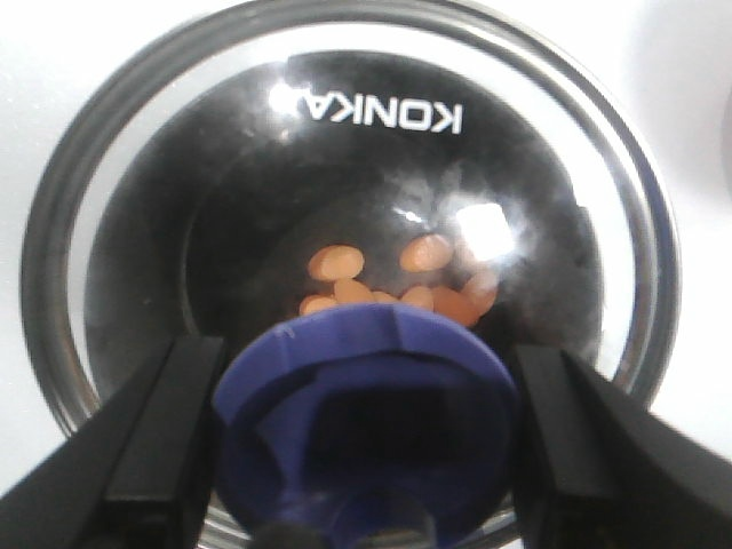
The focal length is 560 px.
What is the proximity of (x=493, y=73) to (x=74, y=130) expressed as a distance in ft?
0.356

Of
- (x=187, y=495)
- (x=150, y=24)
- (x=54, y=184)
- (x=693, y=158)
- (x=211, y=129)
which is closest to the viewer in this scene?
(x=187, y=495)

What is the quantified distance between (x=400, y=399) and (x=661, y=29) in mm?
279

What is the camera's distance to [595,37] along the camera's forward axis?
27.8 centimetres

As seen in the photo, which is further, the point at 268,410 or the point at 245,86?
the point at 245,86

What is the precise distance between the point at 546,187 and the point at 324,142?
0.227 feet

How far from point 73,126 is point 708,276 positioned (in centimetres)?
29.9

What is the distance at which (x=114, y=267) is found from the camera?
15.8 centimetres

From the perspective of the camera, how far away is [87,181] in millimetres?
142

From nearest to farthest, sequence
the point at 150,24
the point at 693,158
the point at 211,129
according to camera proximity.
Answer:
the point at 211,129, the point at 150,24, the point at 693,158

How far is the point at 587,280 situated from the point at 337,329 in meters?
0.119

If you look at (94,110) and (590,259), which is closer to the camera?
(94,110)

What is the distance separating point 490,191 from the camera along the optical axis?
7.11 inches

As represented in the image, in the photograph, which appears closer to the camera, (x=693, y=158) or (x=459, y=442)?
(x=459, y=442)

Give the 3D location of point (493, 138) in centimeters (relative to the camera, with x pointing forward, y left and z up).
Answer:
(16.8, -3.8, 3.3)

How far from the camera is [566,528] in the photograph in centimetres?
6.7

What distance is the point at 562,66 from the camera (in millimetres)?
146

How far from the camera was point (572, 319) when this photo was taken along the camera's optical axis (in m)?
0.176

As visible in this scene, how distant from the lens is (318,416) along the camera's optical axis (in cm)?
7.8

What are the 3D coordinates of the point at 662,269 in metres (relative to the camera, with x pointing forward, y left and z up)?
(0.149, -0.078, -0.005)

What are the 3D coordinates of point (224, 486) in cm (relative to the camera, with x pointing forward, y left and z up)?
(7.9, 2.0, -3.3)

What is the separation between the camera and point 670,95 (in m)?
0.284

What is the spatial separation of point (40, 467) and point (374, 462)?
0.041m
